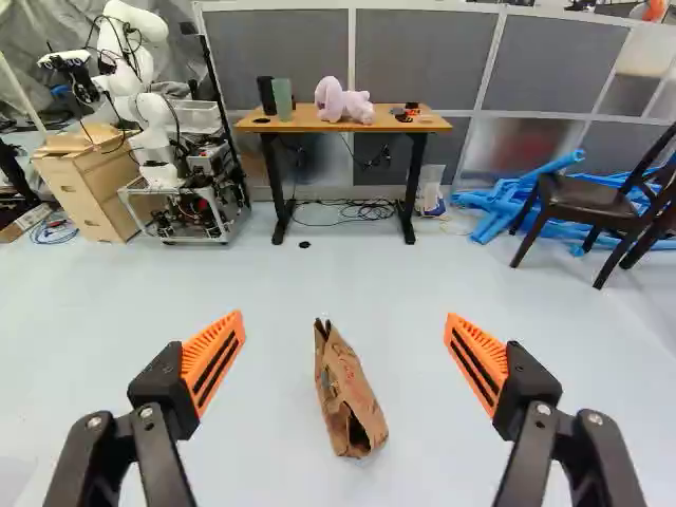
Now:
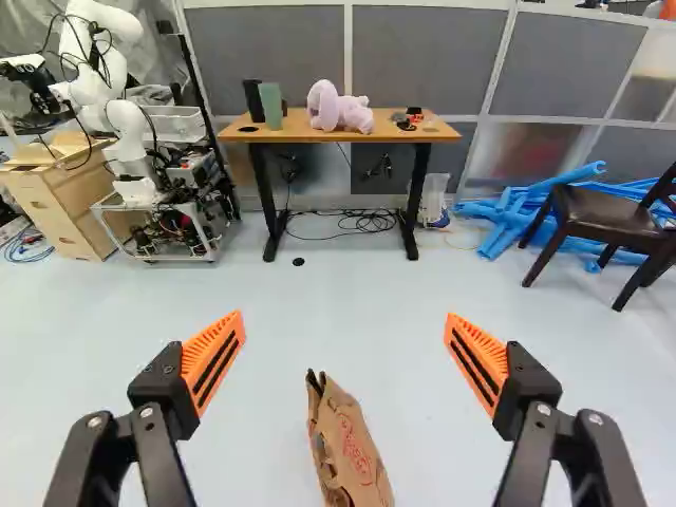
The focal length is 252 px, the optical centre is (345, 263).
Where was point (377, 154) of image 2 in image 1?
[377, 145]
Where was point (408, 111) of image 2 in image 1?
[406, 106]
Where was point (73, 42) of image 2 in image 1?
[113, 40]
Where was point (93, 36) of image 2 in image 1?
[126, 35]
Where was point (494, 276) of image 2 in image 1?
[485, 259]
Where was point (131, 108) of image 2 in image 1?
[158, 100]
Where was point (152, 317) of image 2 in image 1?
[172, 291]
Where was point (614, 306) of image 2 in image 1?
[594, 285]
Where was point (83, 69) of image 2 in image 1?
[120, 63]
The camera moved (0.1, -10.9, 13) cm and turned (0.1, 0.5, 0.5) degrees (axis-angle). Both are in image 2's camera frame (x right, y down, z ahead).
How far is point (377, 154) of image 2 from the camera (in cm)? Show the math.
Match in image 1: (377, 145)
Lens distortion: small
Without the rotation = (377, 145) rotated by (-0.1, -0.5, -0.5) degrees = (374, 145)
Disparity in y = 145 − 154 = -9 px, too small to triangulate
Depth ≈ 163.2 cm
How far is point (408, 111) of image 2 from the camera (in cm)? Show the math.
Match in image 1: (406, 106)
Lens distortion: small
Without the rotation = (406, 106) rotated by (-0.1, -0.5, -0.5) degrees = (402, 106)
Disparity in x = 402 − 408 = -6 px, too small to triangulate
Depth ≈ 140.6 cm
